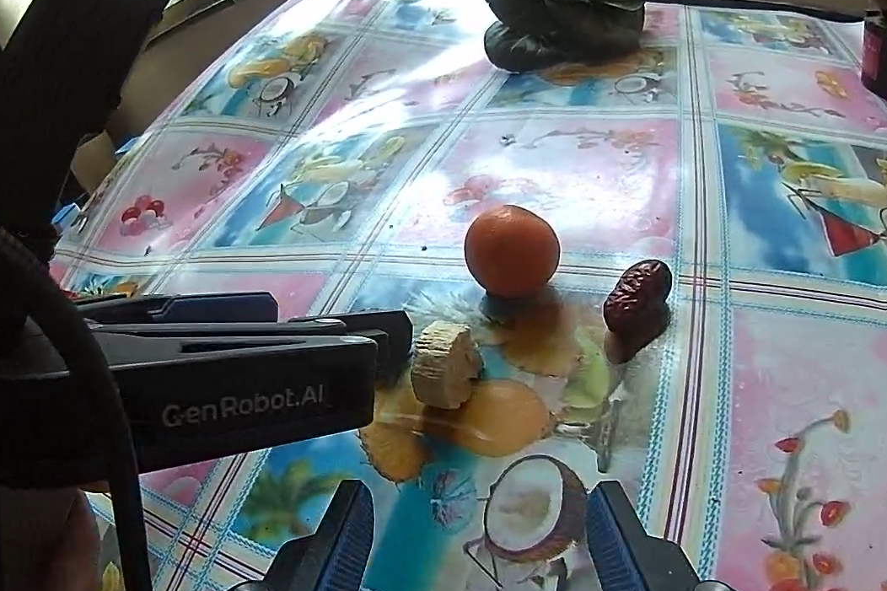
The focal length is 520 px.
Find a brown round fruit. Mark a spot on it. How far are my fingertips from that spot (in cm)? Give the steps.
Where the fingertips would meet: at (477, 507), depth: about 12.9 cm
Brown round fruit: at (512, 249), depth: about 18.0 cm
Forward = object depth - fingertip depth = 18.0 - 12.9 = 5.1 cm
Right of the fingertips: about 1.3 cm
Down from the fingertips: about -7.7 cm
Straight-line distance = sqrt(forward^2 + right^2 + down^2) = sqrt(5.1^2 + 1.3^2 + (-7.7)^2) = 9.3 cm
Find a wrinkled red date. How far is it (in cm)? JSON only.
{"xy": [643, 287], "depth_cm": 16.9}
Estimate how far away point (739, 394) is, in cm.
15.0
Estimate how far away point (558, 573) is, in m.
0.13
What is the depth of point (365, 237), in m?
0.25
